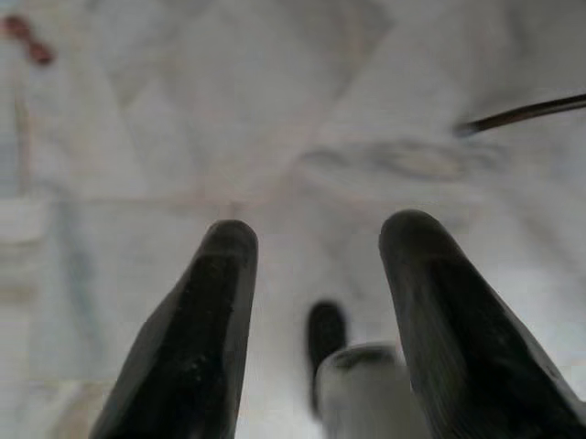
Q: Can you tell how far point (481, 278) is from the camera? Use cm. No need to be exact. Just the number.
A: 7
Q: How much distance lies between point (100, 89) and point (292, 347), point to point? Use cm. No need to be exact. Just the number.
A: 65
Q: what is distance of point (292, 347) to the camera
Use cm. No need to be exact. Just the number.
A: 62
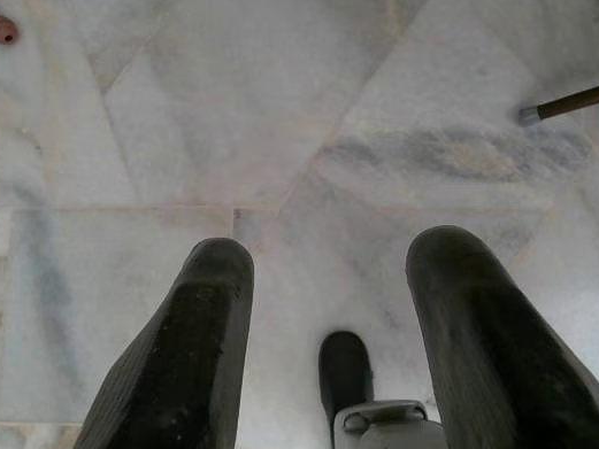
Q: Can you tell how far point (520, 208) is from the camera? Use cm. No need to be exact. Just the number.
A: 66
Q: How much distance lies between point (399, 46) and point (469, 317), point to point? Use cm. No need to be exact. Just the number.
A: 70
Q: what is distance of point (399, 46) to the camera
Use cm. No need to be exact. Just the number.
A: 70
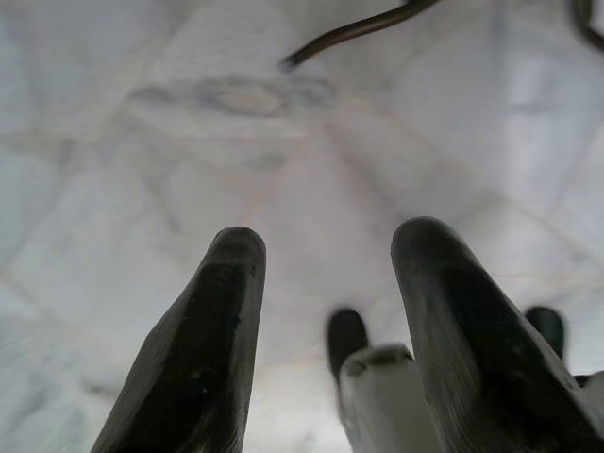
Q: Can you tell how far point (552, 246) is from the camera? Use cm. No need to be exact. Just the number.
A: 60
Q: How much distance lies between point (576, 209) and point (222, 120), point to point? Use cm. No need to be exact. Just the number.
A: 61
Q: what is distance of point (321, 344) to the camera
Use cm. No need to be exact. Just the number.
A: 62
